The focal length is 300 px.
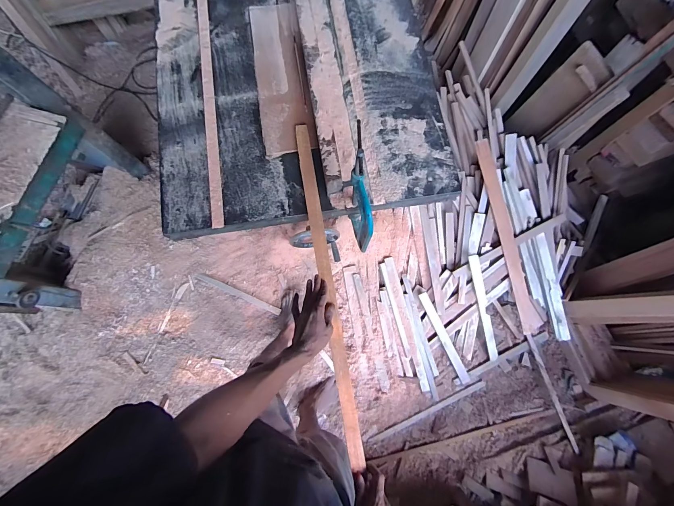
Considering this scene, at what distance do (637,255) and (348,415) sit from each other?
1323 millimetres

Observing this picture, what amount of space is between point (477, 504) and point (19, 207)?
1858mm

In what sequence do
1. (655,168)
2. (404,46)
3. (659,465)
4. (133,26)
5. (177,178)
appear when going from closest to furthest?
(177,178), (404,46), (659,465), (655,168), (133,26)

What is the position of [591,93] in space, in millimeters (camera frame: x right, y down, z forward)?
(935, -585, 1119)

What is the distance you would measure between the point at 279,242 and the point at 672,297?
1.468 meters

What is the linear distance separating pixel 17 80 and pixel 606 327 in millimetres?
2273

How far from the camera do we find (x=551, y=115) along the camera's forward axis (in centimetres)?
126.4

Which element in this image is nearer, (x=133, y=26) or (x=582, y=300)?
(x=582, y=300)

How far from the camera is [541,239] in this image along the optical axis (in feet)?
4.201

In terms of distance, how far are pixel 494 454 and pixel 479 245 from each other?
888 millimetres

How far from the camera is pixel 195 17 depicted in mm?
840

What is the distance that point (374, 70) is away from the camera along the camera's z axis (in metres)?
0.807

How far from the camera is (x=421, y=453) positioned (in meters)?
1.311

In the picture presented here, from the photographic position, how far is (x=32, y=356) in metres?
1.411

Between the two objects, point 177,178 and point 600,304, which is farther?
point 600,304

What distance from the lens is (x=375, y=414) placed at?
130.8 centimetres

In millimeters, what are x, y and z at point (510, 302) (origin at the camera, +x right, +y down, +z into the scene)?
(792, 224, 1393)

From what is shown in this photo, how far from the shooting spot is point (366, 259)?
131.7 centimetres

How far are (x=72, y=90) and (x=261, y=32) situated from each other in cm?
137.3

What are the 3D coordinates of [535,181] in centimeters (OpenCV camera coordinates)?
(84.1, -30.1, 128.8)

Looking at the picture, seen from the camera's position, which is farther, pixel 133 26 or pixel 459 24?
pixel 133 26

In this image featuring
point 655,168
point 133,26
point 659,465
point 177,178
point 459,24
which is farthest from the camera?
point 133,26

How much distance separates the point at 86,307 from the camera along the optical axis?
1.303 m
